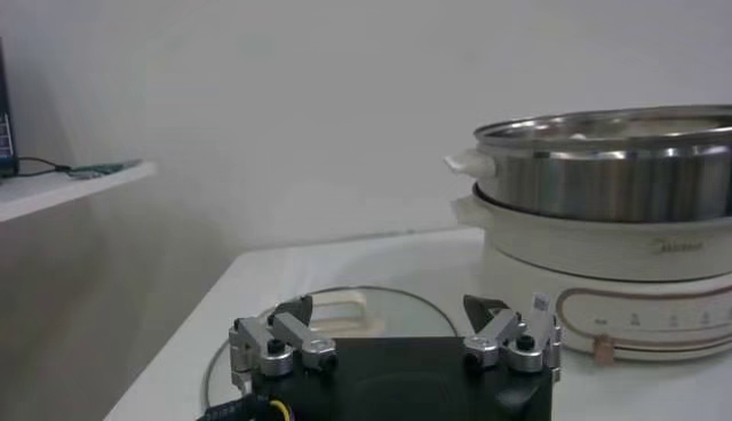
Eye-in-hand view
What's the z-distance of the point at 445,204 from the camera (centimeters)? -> 76 cm
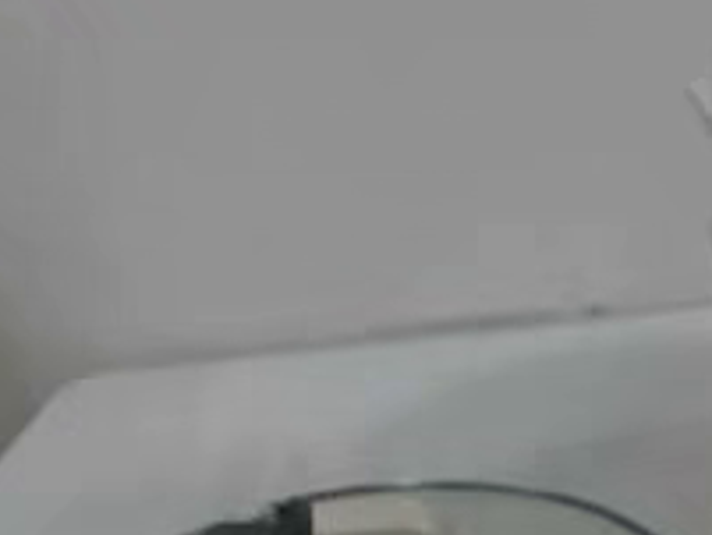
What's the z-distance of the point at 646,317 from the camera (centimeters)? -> 75 cm
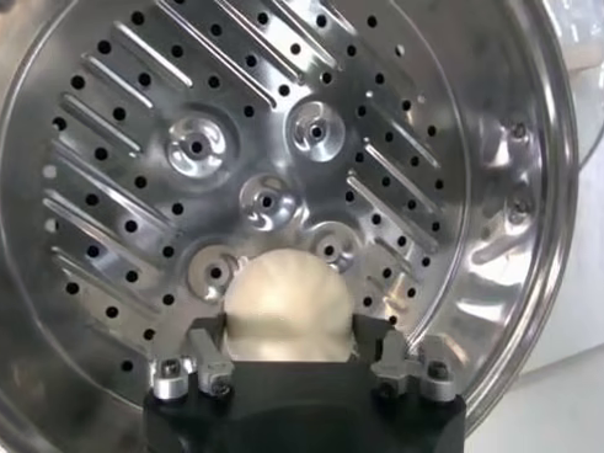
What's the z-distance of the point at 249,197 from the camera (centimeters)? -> 23 cm
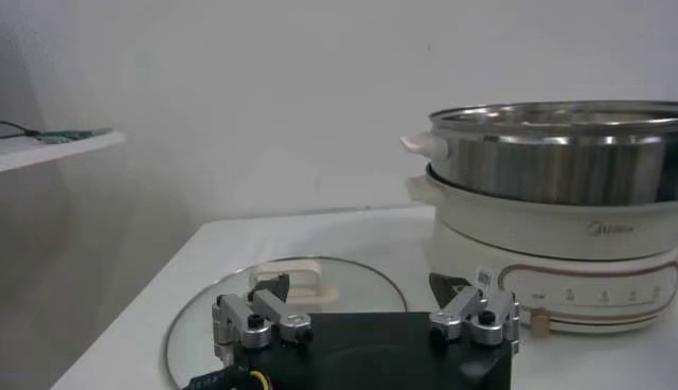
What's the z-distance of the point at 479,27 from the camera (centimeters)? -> 67 cm
